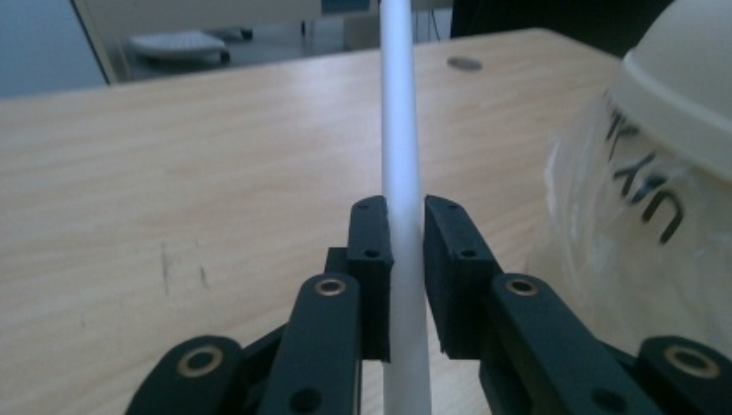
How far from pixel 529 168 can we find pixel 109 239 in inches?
13.01

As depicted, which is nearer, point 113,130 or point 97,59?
point 113,130

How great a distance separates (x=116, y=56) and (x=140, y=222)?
143.0 centimetres

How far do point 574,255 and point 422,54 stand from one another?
1.372ft

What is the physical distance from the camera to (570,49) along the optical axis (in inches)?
22.65

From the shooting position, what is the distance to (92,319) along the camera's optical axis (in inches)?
8.05

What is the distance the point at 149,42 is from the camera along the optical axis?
165.8 centimetres

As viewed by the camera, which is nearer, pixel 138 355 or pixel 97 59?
pixel 138 355

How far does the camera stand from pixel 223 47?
172.9 cm

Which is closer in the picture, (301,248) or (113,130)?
(301,248)

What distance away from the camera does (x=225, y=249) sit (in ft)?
0.804

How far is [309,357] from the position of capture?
0.051m

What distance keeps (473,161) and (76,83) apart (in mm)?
1395

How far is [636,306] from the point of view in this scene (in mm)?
143

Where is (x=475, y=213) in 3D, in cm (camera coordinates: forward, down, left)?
(28.4, 0.5, -8.5)

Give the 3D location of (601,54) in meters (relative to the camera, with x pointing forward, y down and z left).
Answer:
(0.567, -0.233, -0.363)

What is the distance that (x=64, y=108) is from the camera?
35.8 centimetres

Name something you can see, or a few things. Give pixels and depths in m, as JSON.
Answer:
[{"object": "white tube", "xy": [401, 156], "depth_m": 0.103}]
